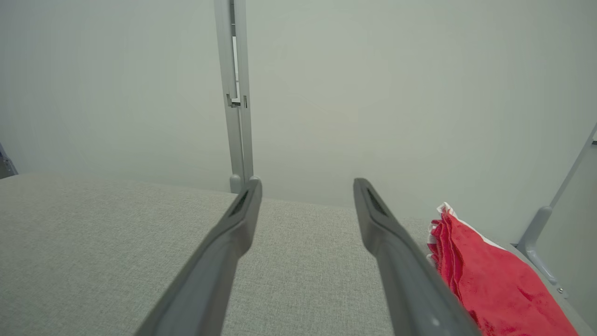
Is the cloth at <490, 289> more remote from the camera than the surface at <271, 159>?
no
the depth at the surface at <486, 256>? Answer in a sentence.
Measured from the camera, the surface at <486, 256> is 27.0 centimeters away.
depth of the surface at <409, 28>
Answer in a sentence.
The estimated depth of the surface at <409, 28> from the camera is 54.4 centimeters.
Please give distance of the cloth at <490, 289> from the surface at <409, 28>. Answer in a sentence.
The direct distance between the cloth at <490, 289> and the surface at <409, 28> works out to 56.1 centimeters.
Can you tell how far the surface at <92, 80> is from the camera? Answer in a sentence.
The camera is separated from the surface at <92, 80> by 71.0 centimeters.
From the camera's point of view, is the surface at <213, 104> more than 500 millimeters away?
yes
